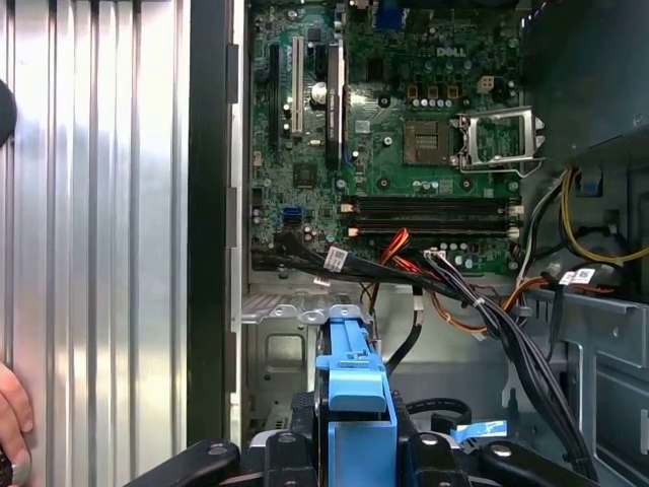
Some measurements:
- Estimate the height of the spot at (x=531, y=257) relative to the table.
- Its height is 0.8 inches.
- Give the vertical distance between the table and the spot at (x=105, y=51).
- It's 0.0 inches up.
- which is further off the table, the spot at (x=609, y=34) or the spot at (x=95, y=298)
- The spot at (x=609, y=34) is higher.
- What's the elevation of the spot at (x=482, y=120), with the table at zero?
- Its height is 0.7 inches.
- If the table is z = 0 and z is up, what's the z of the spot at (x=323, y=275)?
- It's 3.0 inches up.
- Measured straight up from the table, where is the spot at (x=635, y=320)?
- Its height is 5.8 inches.
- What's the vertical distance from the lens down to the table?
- It's 14.9 inches up.
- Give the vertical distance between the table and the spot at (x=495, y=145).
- Its height is 0.7 inches.
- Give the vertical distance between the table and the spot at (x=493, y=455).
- Its height is 10.9 inches.
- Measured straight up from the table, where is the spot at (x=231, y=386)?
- Its height is 6.6 inches.
